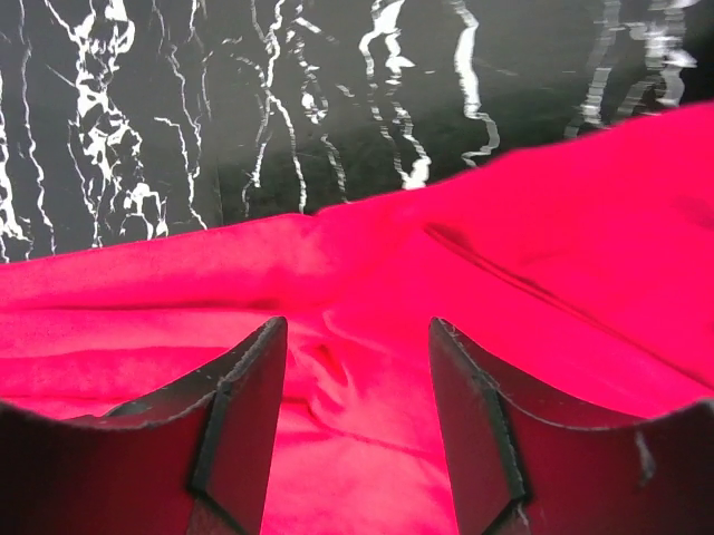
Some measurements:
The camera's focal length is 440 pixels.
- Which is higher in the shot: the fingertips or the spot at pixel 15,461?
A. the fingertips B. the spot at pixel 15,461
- A. the fingertips
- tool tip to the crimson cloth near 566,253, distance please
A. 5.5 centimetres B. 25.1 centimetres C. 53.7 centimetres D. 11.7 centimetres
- D. 11.7 centimetres
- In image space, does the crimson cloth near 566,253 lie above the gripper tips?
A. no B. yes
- B. yes
